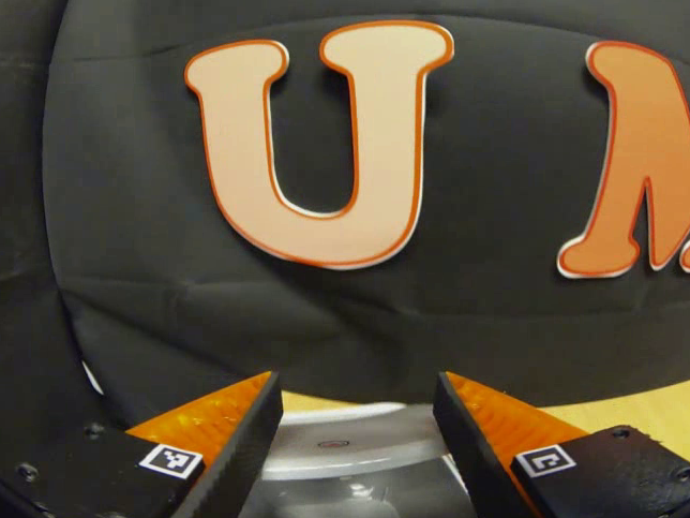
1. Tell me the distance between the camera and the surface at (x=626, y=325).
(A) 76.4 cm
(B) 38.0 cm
(B)
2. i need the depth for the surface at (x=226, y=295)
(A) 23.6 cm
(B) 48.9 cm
(B)
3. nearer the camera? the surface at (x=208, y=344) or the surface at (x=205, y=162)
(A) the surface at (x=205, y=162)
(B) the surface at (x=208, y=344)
(A)
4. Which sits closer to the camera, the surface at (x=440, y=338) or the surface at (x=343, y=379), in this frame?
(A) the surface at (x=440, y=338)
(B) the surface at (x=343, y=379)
(A)
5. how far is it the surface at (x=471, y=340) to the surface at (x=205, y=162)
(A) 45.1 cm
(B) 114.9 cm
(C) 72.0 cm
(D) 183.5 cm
(A)
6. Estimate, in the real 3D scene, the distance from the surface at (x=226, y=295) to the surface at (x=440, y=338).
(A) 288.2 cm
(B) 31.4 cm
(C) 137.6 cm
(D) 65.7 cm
(B)
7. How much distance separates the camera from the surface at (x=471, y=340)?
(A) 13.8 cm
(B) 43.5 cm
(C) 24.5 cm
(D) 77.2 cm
(B)
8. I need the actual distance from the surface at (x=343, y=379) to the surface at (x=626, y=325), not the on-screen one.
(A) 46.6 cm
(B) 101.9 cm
(A)
